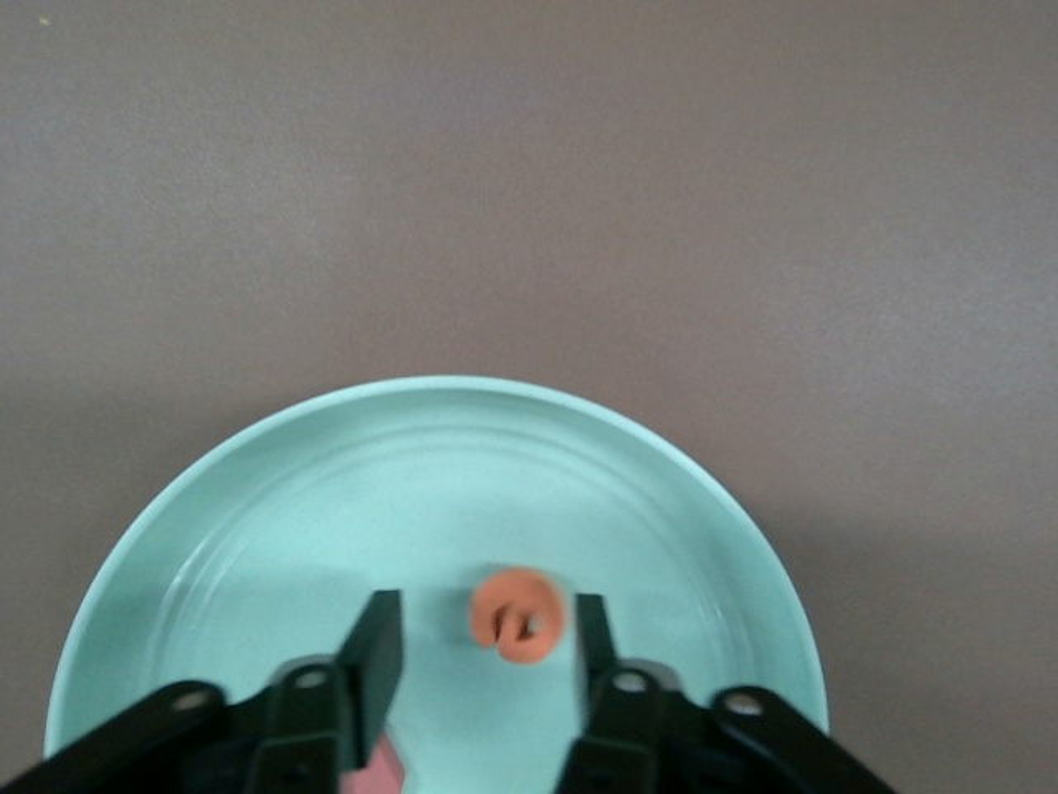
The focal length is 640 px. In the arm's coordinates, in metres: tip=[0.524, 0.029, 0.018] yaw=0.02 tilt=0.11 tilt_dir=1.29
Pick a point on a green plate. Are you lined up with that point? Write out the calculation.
Green plate: at (448, 416)
Spot straight below the gripper: (491, 616)
Error right in the picture ≈ -0.011 m
Error up in the picture ≈ 0.055 m
Picture right, in the arm's axes = (cos(yaw), sin(yaw)) = (cos(0.02), sin(0.02)) = (1.000, 0.020)
Picture up, in the arm's axes = (-sin(yaw), cos(yaw)) = (-0.020, 1.000)
Move = error right × picture right + error up × picture up = -0.011 × (1.000, 0.020) + 0.055 × (-0.020, 1.000) = (-0.012, 0.055) m
Target = tip + move = (0.524, 0.029) + (-0.012, 0.055) = (0.512, 0.084) m
Length of the move = √((-0.012)² + 0.055²) = 0.056 m
Lined up (within 0.02 m)? 0.056 ≥ 0.02, so no
